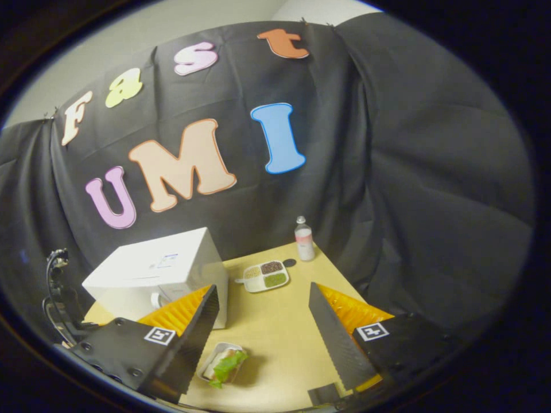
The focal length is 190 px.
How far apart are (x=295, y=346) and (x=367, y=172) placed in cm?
82.1

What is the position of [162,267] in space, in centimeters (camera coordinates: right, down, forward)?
(-27.4, 16.8, 36.7)

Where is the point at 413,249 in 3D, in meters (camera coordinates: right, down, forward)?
(0.638, 0.211, 0.641)

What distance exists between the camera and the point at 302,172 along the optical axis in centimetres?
71.2

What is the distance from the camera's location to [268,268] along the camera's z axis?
0.645m

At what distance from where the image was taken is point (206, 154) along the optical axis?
1.963ft

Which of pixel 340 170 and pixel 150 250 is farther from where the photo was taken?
pixel 340 170

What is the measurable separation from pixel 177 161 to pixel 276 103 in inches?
17.40

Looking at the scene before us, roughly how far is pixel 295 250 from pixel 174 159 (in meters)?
0.626

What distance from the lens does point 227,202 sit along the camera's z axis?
68.2cm

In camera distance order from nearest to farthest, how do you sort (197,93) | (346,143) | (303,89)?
(197,93) < (303,89) < (346,143)

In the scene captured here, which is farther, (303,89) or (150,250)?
(303,89)

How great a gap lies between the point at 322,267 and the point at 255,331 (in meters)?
0.342

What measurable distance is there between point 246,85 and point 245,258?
805mm

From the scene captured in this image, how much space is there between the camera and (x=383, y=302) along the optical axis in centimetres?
83.3

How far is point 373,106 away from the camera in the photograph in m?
0.624

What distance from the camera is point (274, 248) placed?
796mm

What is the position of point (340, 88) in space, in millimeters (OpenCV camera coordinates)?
(299, -589, 606)

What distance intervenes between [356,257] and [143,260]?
37.87 inches

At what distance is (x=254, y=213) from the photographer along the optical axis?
72.4 centimetres

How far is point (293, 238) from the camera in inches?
31.37

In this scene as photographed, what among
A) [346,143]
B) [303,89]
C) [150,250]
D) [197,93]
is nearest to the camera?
[150,250]
